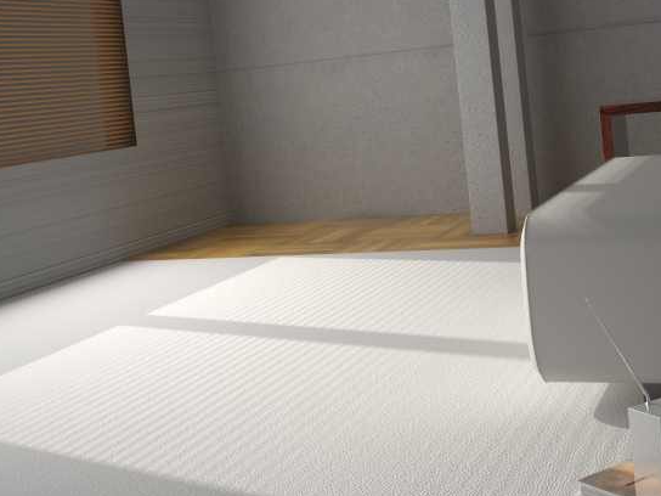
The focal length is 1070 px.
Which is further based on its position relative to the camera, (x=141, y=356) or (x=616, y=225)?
(x=141, y=356)

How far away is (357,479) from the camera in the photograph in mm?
2545

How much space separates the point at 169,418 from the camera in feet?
10.4

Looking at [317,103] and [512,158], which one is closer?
[512,158]

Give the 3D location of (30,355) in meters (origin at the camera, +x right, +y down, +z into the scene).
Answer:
(-1.15, 0.41, 4.20)

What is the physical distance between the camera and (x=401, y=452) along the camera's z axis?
2688 mm

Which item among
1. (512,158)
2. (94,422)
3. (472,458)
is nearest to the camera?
(472,458)

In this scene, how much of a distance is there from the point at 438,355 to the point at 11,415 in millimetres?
1349

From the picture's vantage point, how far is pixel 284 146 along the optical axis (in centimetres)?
742

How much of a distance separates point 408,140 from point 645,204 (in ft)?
14.3

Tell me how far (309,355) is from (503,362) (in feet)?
2.31

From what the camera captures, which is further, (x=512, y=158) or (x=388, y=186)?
(x=388, y=186)

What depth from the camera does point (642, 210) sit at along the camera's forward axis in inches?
106

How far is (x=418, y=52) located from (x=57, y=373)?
12.5 ft

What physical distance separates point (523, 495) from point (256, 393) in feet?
3.88

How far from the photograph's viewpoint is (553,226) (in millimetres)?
2744

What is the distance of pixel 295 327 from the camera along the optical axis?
4178 millimetres

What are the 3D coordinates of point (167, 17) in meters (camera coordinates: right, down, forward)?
(-1.08, -1.51, 6.96)

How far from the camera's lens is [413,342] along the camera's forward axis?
3755mm

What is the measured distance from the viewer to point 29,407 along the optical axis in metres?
3.46

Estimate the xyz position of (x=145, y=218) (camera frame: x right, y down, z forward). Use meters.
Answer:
(-1.15, -0.19, 6.69)

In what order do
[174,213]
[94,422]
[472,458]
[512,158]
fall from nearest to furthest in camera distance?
[472,458] → [94,422] → [512,158] → [174,213]

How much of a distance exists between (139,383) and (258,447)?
89 centimetres
